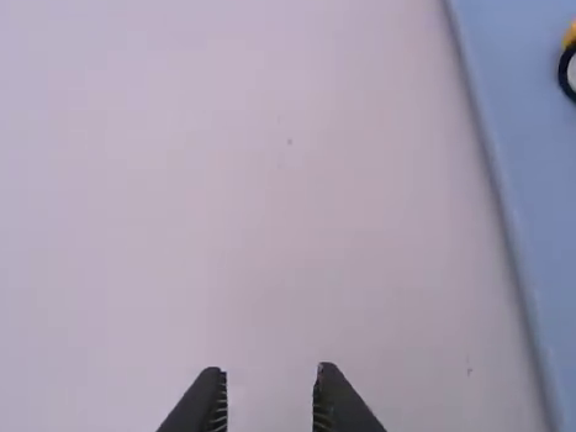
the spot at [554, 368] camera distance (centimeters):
17.1
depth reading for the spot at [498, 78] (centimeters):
22.7
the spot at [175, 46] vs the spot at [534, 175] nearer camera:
spot at [534, 175]
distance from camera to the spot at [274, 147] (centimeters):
21.1
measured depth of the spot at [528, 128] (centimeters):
21.2
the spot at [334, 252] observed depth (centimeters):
19.1
